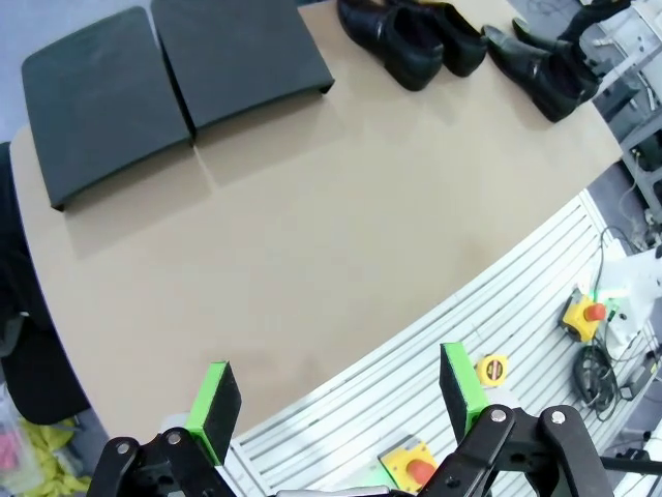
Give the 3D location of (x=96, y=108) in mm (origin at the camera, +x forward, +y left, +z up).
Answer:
(409, 314, 196)

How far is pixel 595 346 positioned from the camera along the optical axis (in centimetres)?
69.3

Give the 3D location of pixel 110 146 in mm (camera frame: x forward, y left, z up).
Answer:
(417, 287, 141)

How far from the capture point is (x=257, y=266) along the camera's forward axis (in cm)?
49.0

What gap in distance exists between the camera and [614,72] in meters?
1.65

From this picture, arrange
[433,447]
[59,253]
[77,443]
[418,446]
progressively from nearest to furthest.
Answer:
[59,253], [418,446], [433,447], [77,443]

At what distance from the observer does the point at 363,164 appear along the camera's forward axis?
55.8 centimetres

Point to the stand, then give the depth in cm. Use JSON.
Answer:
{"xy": [166, 84], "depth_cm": 44.0}

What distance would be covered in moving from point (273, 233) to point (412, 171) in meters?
0.24

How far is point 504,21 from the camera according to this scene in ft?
2.45

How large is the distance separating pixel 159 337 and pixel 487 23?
93.0 cm

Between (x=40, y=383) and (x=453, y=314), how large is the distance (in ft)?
3.74

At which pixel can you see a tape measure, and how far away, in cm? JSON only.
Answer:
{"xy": [493, 369], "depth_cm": 64.7}

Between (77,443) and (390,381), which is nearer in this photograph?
(390,381)

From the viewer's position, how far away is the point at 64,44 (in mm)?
386

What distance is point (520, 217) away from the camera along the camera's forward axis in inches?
23.52

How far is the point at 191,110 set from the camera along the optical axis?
0.45 m

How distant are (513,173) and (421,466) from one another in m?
0.53
